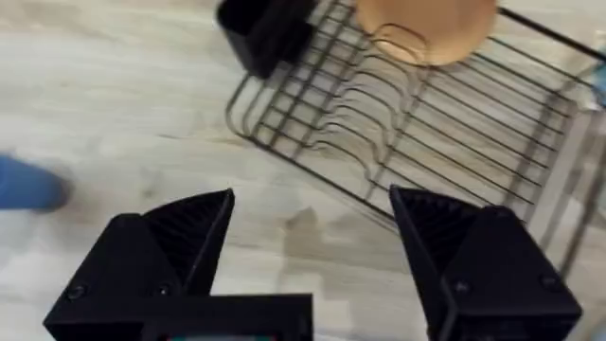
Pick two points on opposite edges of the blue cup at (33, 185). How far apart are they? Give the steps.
Real size ≈ 5.4 cm
Opposite edges: (33, 166), (33, 208)
Size in the image = 208 - 166 = 42 px
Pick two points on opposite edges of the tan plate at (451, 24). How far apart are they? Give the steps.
Real size ≈ 15.7 cm
Opposite edges: (368, 32), (490, 32)
Size in the image = 490 - 368 = 122 px
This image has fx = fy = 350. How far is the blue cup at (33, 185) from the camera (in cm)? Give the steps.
Distance = focal length * real size / size in the image = 350 * 5.4 / 42 = 45.0 cm
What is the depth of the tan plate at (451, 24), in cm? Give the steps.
Distance = focal length * real size / size in the image = 350 * 15.7 / 122 = 45.0 cm
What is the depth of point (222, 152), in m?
0.486
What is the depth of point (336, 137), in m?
0.488
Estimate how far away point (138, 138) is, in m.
0.492
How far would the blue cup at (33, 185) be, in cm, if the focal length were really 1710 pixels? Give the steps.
Distance = focal length * real size / size in the image = 1710 * 5.4 / 42 = 219.9 cm
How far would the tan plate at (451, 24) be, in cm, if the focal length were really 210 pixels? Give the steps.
Distance = focal length * real size / size in the image = 210 * 15.7 / 122 = 27.0 cm
